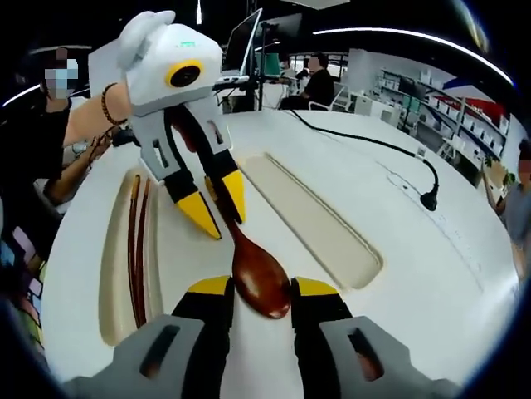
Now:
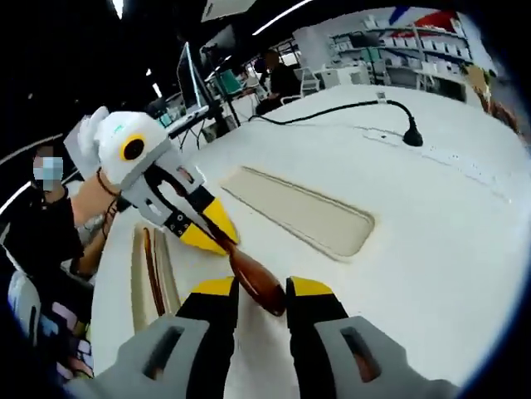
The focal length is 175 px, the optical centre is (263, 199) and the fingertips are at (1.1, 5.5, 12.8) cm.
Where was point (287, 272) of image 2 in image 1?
[292, 273]
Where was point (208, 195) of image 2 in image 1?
[232, 163]
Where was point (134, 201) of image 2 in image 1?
[141, 137]
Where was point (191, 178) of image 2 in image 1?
[219, 138]
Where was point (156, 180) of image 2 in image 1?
[172, 125]
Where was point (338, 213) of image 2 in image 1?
[350, 241]
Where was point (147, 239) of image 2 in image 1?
[136, 189]
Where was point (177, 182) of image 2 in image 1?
[202, 136]
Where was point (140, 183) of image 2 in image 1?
[156, 119]
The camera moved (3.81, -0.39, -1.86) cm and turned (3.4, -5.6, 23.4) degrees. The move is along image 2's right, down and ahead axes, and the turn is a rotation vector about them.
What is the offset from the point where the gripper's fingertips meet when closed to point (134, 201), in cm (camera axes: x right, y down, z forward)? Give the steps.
In image 1: (141, 137)
Lens distortion: too large to triangulate
Depth by eye ≈ 14.7 cm
Right of the camera ≈ -13.4 cm
Down from the camera ≈ 0.2 cm
Offset = (right, down, depth) - fingertips = (-13.4, 0.2, 14.7) - (1.1, 5.5, 12.8) = (-14.5, -5.3, 1.9) cm
Is that point where the fingertips would close? no
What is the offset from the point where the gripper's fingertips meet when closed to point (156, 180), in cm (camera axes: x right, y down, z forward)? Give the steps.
In image 1: (172, 125)
Lens distortion: too large to triangulate
Depth by eye ≈ 17.5 cm
Right of the camera ≈ -12.3 cm
Down from the camera ≈ -2.1 cm
Offset = (right, down, depth) - fingertips = (-12.3, -2.1, 17.5) - (1.1, 5.5, 12.8) = (-13.4, -7.6, 4.7) cm
Is that point where the fingertips would close? no
